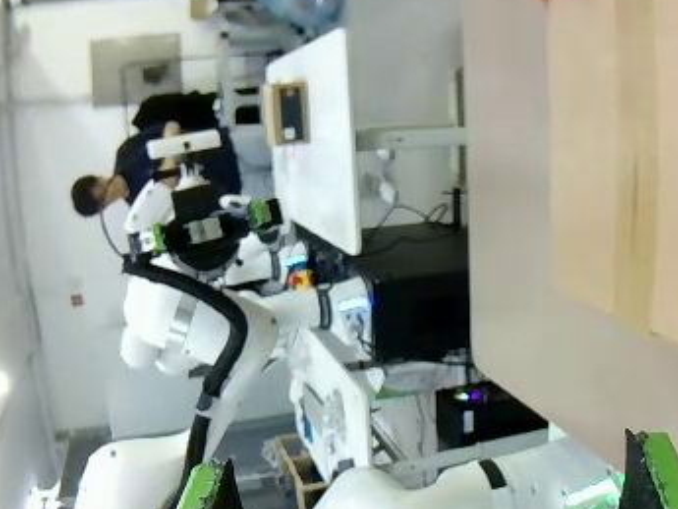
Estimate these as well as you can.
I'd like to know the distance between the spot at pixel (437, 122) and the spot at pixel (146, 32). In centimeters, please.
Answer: About 333cm
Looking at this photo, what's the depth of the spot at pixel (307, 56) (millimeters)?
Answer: About 2045mm
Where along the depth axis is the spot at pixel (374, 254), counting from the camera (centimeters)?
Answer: About 217cm
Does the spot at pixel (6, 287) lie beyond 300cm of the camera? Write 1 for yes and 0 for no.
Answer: 1
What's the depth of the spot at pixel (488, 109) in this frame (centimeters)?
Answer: About 93cm
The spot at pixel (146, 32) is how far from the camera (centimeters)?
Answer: About 544cm
